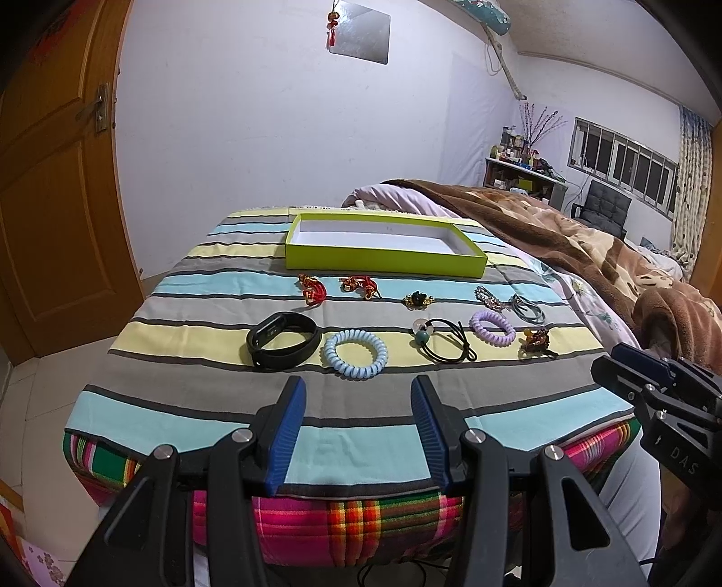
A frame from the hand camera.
Question: Could you work out the distance between point (175, 155) and point (539, 262) (centimetres)? Digits only.
Answer: 143.0

Question: Out of point (322, 339) and point (264, 373), which is closer in?
Answer: point (264, 373)

Question: At what distance from the camera does point (175, 155) appear (centimetres)? Digits only.
Answer: 91.2

Question: Okay, how far behind point (539, 262) does point (535, 183) sit (centimetres)? Digits only.
Answer: 140.0

